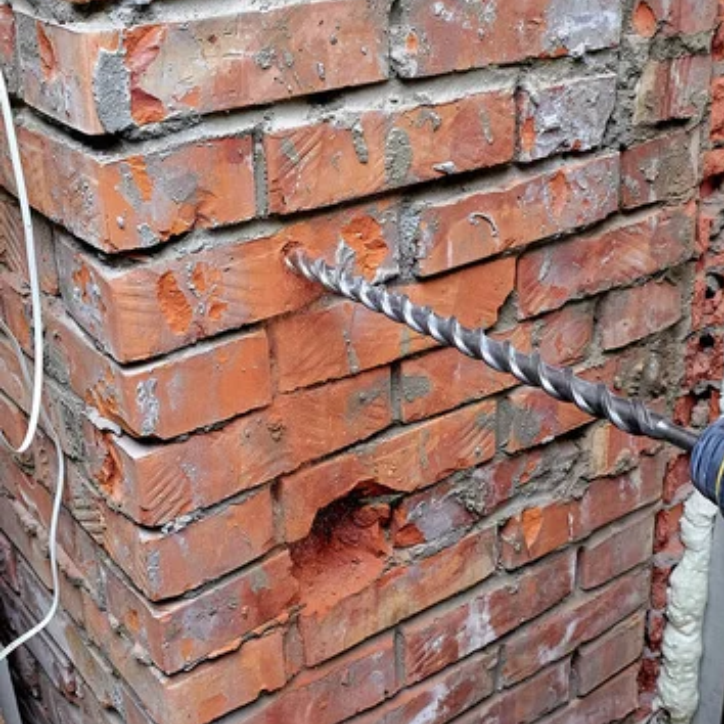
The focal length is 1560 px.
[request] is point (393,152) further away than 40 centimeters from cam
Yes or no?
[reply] Yes.
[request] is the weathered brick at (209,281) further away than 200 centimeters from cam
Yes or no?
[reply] No.
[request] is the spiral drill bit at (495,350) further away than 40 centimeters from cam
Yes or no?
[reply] Yes.
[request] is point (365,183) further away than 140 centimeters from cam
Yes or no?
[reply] No.
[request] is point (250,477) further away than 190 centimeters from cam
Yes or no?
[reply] No.
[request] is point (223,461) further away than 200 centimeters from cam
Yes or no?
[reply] No.
